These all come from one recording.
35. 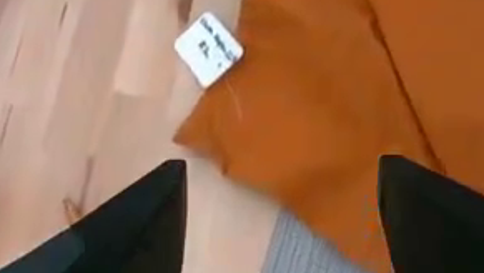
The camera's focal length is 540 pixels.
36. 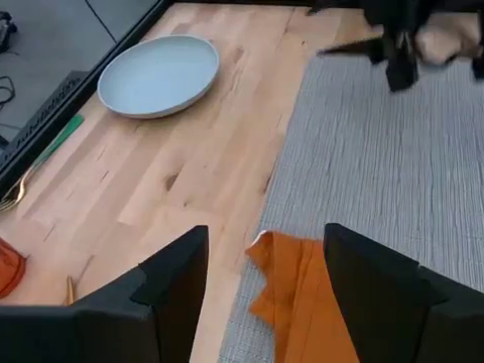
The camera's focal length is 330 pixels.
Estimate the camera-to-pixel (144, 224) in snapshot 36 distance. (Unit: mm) Approximately 382 mm.
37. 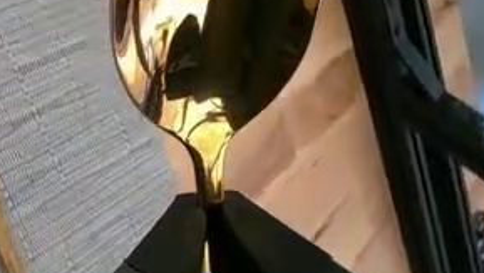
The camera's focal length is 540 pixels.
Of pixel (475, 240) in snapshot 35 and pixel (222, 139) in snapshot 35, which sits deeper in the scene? Pixel (222, 139) in snapshot 35.
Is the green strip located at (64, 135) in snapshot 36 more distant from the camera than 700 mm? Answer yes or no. No.
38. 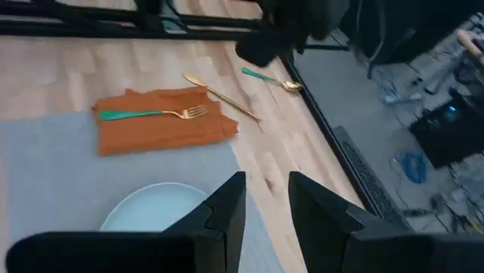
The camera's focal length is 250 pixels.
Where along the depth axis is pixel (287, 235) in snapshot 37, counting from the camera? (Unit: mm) Approximately 85 mm.
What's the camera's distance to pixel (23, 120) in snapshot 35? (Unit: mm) Approximately 382 mm.
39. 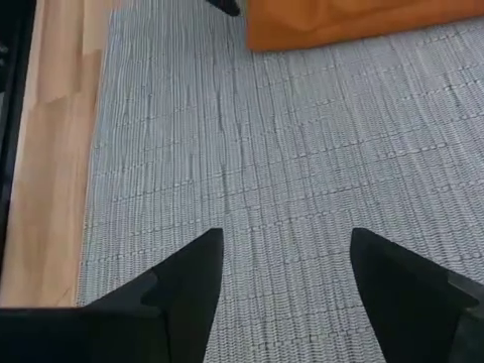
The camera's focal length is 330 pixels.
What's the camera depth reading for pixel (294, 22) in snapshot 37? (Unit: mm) Approximately 109 mm.
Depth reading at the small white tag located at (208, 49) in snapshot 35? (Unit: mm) Approximately 360 mm.
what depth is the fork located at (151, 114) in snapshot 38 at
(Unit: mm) Approximately 461 mm.
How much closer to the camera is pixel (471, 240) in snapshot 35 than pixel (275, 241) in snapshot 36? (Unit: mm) 244 mm.
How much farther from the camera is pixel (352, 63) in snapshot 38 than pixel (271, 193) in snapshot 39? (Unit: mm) 2408 mm.
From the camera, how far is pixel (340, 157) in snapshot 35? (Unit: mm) Approximately 314 mm.
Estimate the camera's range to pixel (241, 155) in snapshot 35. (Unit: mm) Approximately 333 mm.
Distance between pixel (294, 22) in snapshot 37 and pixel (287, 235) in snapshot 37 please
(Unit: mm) Approximately 45 mm.
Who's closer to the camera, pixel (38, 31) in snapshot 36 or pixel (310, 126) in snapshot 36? Pixel (310, 126) in snapshot 36.
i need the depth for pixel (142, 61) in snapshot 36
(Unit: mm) Approximately 554 mm.
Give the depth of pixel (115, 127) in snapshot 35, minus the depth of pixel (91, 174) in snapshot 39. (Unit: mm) 148 mm.
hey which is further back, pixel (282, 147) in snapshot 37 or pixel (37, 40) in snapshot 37 Pixel (282, 147) in snapshot 37.
